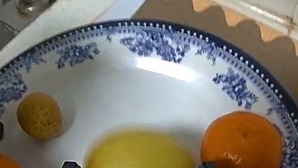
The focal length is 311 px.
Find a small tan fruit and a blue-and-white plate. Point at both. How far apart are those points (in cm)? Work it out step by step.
Small tan fruit: pixel (39, 114), depth ≈ 16.4 cm
Blue-and-white plate: pixel (184, 61), depth ≈ 19.3 cm
Gap across the image ≈ 8.9 cm
Depth gap = 19.3 - 16.4 = 2.9 cm
Distance = sqrt(gap across the image^2 + depth gap^2) = sqrt(8.9^2 + 2.9^2) = 9.4 cm
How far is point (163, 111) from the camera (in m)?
0.179
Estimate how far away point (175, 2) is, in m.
0.229
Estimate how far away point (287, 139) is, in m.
0.154
